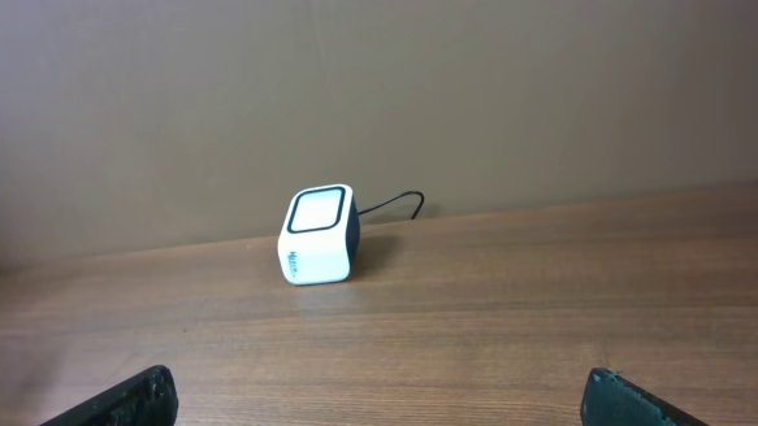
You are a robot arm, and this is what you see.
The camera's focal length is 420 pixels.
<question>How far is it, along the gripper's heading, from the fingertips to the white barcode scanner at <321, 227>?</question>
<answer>16.0 inches.</answer>
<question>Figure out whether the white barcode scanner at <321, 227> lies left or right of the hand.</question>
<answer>Left, that's it.</answer>
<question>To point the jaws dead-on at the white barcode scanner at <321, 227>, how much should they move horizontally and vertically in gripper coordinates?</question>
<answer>You'd move 2.9 inches left and 5.6 inches down.</answer>
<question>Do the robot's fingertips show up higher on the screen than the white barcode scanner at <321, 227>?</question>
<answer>No.</answer>
